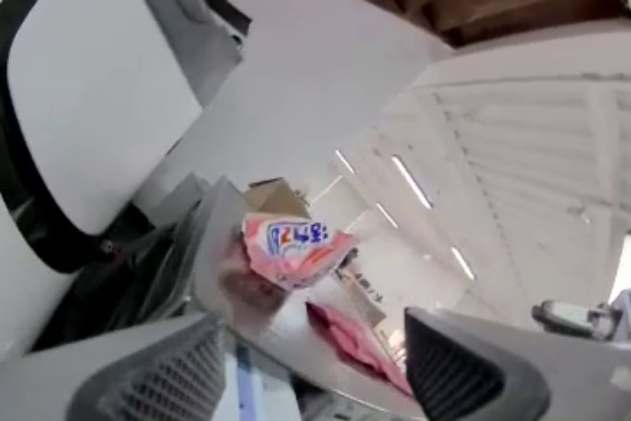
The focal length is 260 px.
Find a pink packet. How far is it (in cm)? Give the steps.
Position in the image: (291, 253)
Edges: (245, 248), (343, 258)
Apparent span = sqrt((343 - 245)**2 + (258 - 248)**2) = 99 px
Physical span ~ 15.6 cm
Depth = focal length * physical span / apparent span = 260 * 15.6 / 99 = 41.0 cm
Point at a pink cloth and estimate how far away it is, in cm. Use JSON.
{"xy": [333, 325], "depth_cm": 46.1}
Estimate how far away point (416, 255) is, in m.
6.550
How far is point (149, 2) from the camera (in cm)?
24.7
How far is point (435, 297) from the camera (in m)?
5.546
